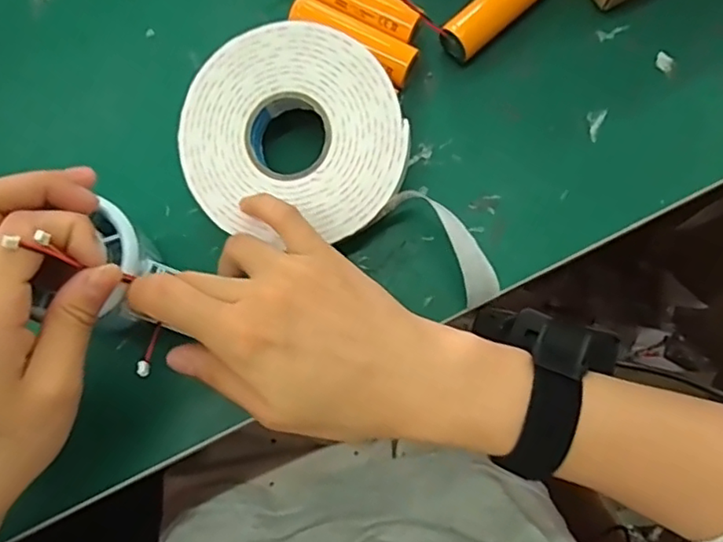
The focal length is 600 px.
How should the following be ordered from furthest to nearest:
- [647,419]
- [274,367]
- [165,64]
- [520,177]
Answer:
1. [165,64]
2. [520,177]
3. [647,419]
4. [274,367]

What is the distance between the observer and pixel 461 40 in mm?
319

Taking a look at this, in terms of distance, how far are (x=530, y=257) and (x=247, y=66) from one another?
0.171 meters

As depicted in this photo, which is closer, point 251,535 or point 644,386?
point 644,386

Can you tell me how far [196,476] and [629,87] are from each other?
39.1 centimetres

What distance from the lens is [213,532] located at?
0.408 m

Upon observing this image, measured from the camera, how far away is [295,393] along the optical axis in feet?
0.766

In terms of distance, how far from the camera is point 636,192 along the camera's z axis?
1.033 feet

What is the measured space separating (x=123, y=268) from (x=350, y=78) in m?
0.137

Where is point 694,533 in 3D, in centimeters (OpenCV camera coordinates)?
(14.3, 11.3, 25.7)

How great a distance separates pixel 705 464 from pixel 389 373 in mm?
151

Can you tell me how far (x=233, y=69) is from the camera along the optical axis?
299mm

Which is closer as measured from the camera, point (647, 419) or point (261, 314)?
point (261, 314)

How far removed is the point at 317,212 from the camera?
0.963 feet

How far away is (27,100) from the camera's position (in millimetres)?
353

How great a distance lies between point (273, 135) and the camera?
1.063 ft

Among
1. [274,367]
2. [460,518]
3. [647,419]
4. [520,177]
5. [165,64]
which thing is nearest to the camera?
[274,367]

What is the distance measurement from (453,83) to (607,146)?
90 millimetres

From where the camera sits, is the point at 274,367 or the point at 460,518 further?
the point at 460,518

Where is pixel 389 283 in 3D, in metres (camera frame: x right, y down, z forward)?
(0.014, 0.006, 0.311)

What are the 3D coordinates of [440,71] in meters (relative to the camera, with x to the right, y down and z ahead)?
(0.044, -0.111, 0.335)

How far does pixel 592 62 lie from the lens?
334 mm

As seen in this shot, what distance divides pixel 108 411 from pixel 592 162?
28.7 cm
